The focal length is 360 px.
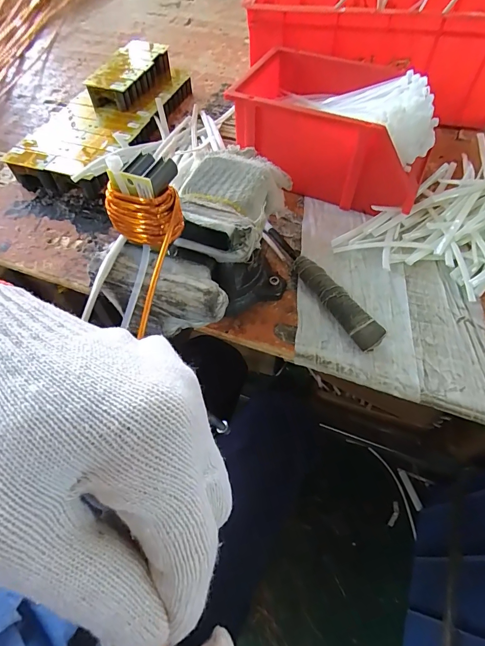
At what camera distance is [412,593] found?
0.867 m

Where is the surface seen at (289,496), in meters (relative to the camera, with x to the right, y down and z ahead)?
(0.142, 0.521, 1.089)

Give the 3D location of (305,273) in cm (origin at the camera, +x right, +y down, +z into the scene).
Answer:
(7.1, -5.6, 40.5)

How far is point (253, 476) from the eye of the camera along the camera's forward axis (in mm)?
1133

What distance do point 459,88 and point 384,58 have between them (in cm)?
12.6

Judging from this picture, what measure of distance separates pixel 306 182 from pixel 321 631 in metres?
1.012

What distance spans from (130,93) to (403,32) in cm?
40.8

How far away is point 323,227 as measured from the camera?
1.543 ft

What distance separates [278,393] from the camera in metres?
1.211

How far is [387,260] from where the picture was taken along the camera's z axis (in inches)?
16.19

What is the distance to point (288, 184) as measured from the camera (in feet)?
1.402

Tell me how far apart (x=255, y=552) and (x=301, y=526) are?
147 millimetres

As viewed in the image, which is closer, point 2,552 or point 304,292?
point 2,552

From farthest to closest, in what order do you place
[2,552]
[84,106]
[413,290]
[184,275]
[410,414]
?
1. [410,414]
2. [84,106]
3. [413,290]
4. [184,275]
5. [2,552]

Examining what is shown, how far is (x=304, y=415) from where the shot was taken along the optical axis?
46.13 inches

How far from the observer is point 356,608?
88.3cm

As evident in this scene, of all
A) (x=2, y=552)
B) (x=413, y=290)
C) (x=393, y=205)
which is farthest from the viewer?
(x=393, y=205)

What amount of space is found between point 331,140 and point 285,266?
0.506 feet

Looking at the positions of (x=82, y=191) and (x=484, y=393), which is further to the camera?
(x=82, y=191)

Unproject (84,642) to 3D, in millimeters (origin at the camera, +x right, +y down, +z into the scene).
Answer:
(-137, 278, 317)

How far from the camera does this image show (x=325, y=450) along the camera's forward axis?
112.0 cm

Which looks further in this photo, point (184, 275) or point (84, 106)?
point (84, 106)

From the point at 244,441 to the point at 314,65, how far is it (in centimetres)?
101.9
